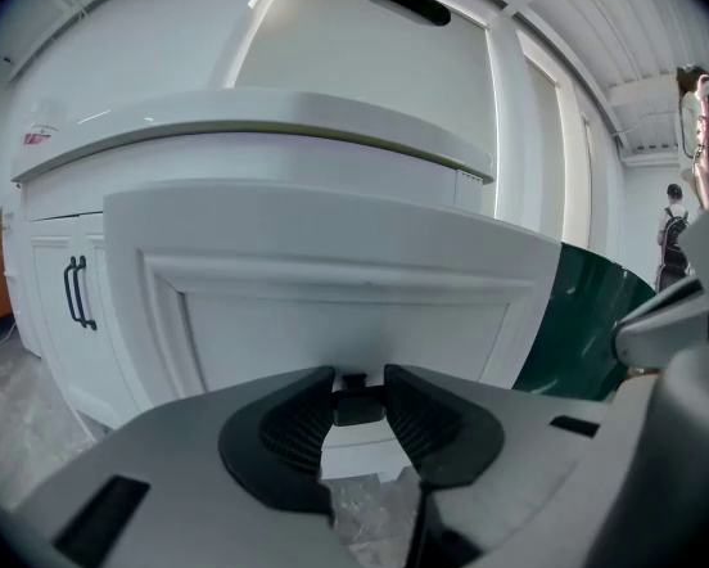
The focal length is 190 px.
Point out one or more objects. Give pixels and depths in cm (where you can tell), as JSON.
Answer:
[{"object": "black handle", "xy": [77, 293]}, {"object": "small dark handle", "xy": [360, 406], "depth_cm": 9.5}, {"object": "white counter", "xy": [258, 129], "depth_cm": 16.6}]

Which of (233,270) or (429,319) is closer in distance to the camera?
(233,270)

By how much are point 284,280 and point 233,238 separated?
29 millimetres

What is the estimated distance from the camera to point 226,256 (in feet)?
0.244

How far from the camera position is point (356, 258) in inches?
3.36

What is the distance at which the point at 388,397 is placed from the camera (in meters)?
0.096

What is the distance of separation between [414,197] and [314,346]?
8.24 inches

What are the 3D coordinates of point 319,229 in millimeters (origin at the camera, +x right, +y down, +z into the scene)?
(-15, -23, 79)

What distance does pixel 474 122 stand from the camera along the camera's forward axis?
0.762 meters

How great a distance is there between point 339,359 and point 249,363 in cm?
5.0

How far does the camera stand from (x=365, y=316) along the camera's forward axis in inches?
3.82

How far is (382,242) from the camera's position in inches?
3.38

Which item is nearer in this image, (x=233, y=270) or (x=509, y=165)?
(x=233, y=270)

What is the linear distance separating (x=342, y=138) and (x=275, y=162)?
81 millimetres

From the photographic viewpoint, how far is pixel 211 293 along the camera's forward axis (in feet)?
0.263

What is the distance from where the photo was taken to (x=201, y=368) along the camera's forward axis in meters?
0.091

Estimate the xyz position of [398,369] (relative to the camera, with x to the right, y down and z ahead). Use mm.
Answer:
(22, 43, 92)

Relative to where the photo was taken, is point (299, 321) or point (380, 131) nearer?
point (299, 321)
